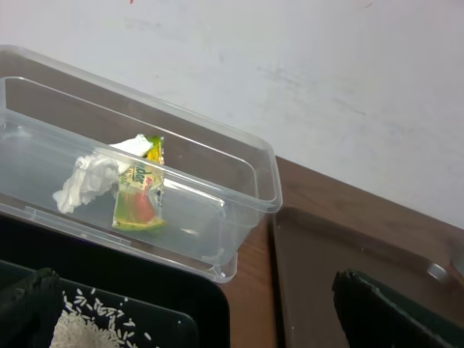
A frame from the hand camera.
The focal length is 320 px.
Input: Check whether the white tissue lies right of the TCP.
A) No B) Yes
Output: A
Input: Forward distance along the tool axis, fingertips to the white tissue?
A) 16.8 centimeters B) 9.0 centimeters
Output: A
